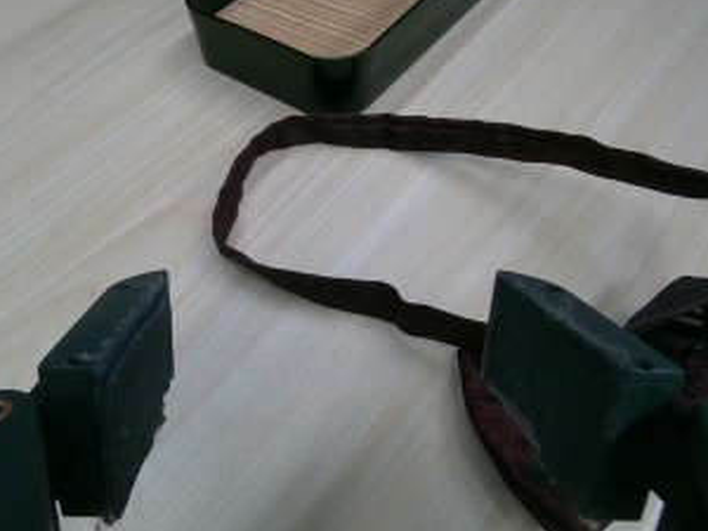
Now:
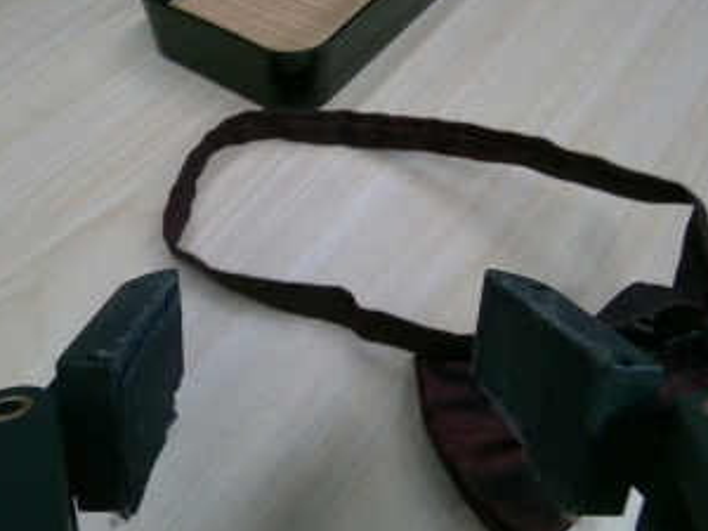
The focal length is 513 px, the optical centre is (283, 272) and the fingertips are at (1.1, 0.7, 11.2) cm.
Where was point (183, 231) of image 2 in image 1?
[231, 231]
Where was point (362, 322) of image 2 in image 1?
[405, 317]
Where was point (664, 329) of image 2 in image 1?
out of view
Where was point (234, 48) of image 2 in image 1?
[278, 56]
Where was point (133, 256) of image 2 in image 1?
[183, 254]
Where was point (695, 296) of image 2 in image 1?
out of view
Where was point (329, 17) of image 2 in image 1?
[369, 26]
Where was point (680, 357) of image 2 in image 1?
out of view
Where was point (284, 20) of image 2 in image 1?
[325, 29]
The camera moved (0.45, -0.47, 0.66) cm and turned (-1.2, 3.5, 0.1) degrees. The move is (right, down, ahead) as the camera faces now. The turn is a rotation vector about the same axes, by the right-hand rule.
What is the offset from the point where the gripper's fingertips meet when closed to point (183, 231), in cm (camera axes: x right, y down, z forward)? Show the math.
In image 1: (231, 231)
Lens distortion: small
With the camera's turn undone = (231, 231) rotated by (1.2, -3.5, -0.1) degrees = (199, 220)
Disparity in x = 199 - 183 = 16 px
Pixels from centre = 199 - 283 = -84 px
Depth = (focal length * move right - pixels from centre * move ahead) / disparity = (513 * 0.45 - (-84) * 0.66) / 16 = (230.85 - (-55.44)) / 16 = 286.29 / 16 = 17.9 cm
Right of the camera = (x - centre x) * depth / focal length = (183 - 283) * 17.9 / 513 = -3.5 cm
Down from the camera = (y - centre y) * depth / focal length = (231 - 272) * 17.9 / 513 = -1.4 cm
From the fingertips = (right, down, depth) - fingertips = (-3.5, -1.4, 17.9) - (1.1, 0.7, 11.2) = (-4.6, -2.1, 6.7) cm
Would the fingertips close on that exact spot? no
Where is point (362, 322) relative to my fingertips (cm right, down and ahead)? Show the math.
In image 1: (405, 317)
Lens distortion: small
With the camera's turn undone = (405, 317) rotated by (1.2, -3.5, -0.1) degrees = (372, 306)
Disparity in y = 306 - 322 = -16 px
Pixels from centre = 306 - 272 = 34 px
Depth = (focal length * move down - pixels from centre * move ahead) / disparity = (513 * (-0.47) - 34 * 0.66) / (-16) = (-241.11 - 22.44) / (-16) = -263.55 / (-16) = 16.5 cm
Right of the camera = (x - centre x) * depth / focal length = (362 - 283) * 16.5 / 513 = 2.5 cm
Down from the camera = (y - centre y) * depth / focal length = (322 - 272) * 16.5 / 513 = 1.6 cm
From the fingertips = (right, down, depth) - fingertips = (2.5, 1.6, 16.5) - (1.1, 0.7, 11.2) = (1.4, 0.9, 5.3) cm
Would the fingertips close on that exact spot? no
